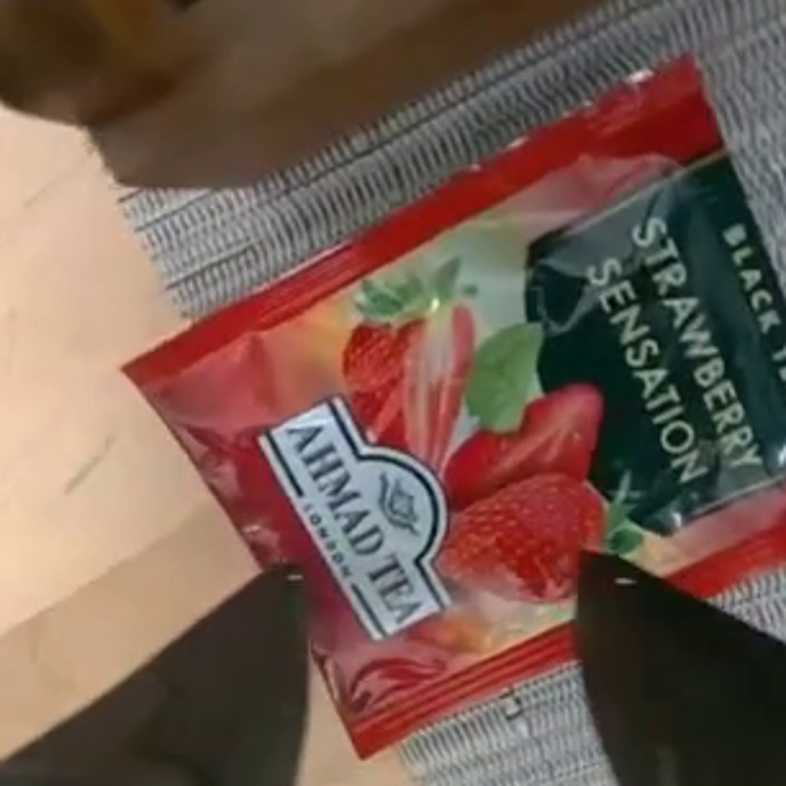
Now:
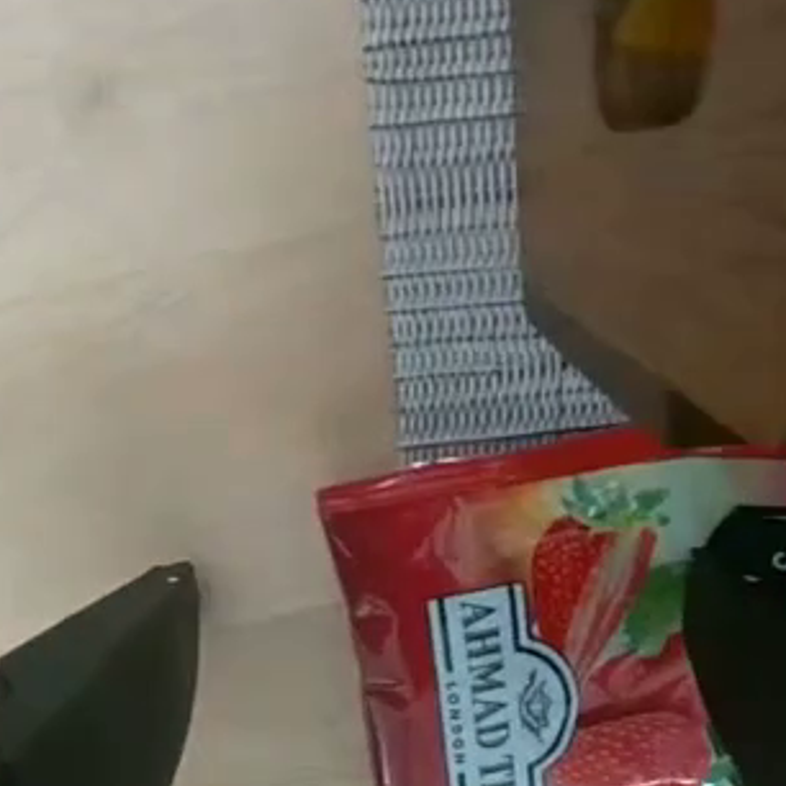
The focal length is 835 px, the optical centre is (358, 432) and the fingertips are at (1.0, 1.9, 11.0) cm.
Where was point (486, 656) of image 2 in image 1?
[331, 472]
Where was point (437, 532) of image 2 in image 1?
[244, 374]
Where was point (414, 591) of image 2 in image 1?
[242, 433]
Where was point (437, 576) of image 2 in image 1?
[258, 413]
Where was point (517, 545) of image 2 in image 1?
[324, 362]
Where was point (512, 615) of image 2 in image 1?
[341, 428]
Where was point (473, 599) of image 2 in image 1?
[298, 424]
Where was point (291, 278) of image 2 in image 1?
[53, 224]
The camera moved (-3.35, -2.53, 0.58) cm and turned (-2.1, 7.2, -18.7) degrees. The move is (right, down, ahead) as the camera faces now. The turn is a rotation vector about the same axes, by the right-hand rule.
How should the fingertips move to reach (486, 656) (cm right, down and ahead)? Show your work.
Same point in image 1: (331, 472)
Lens distortion: small
Corrected for the turn = (331, 472) rotated by (2.1, -7.2, 18.7) degrees = (220, 414)
Shift in x = 220 − 486 = -266 px
Pixels from centre = 220 − 358 = -138 px
Depth = (focal length × move right − pixels from centre × move ahead) ÷ shift = (835 × (-3.35) − (-138) × 0.58) ÷ (-266) = (-2797.25 − (-80.04)) ÷ (-266) = -2717.21 ÷ (-266) = 10.2 cm
Right of the camera = (x − centre x) × depth ÷ focal length = (486 − 358) × 10.2 ÷ 835 = 1.6 cm
Down from the camera = (y − centre y) × depth ÷ focal length = (656 − 432) × 10.2 ÷ 835 = 2.7 cm
From the fingertips = (right, down, depth) − fingertips = (1.6, 2.7, 10.2) − (1.0, 1.9, 11.0) = (0.6, 0.8, -0.8) cm
Between the fingers? yes
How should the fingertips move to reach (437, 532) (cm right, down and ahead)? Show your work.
Same point in image 1: (244, 374)
Lens distortion: small
Corrected for the turn = (244, 374) rotated by (2.1, -7.2, 18.7) degrees = (167, 290)
Shift in x = 167 − 437 = -270 px
Pixels from centre = 167 − 358 = -191 px
Depth = (focal length × move right − pixels from centre × move ahead) ÷ shift = (835 × (-3.35) − (-191) × 0.58) ÷ (-270) = (-2797.25 − (-110.78)) ÷ (-270) = -2686.47 ÷ (-270) = 9.9 cm
Right of the camera = (x − centre x) × depth ÷ focal length = (437 − 358) × 9.9 ÷ 835 = 0.9 cm
Down from the camera = (y − centre y) × depth ÷ focal length = (532 − 432) × 9.9 ÷ 835 = 1.2 cm
From the fingertips = (right, down, depth) − fingertips = (0.9, 1.2, 9.9) − (1.0, 1.9, 11.0) = (-0.1, -0.7, -1.1) cm
Between the fingers? maybe
